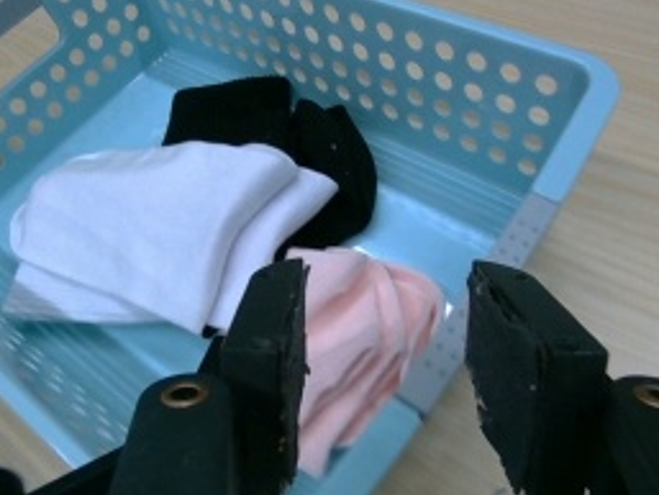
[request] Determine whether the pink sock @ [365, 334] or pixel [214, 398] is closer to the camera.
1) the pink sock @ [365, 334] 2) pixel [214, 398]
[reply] 2)
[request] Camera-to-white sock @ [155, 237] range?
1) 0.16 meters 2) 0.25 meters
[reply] 2)
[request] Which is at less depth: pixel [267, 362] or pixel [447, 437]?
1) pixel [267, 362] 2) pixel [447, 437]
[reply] 1)
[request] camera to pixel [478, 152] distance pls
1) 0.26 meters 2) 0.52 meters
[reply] 1)
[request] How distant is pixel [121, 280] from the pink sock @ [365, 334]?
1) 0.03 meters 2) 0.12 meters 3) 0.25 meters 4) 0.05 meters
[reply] 2)
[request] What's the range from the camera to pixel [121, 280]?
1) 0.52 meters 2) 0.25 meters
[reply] 2)
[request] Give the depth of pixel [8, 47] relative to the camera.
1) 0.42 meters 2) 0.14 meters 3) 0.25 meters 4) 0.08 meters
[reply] 1)
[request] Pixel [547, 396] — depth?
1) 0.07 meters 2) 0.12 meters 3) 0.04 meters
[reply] 1)
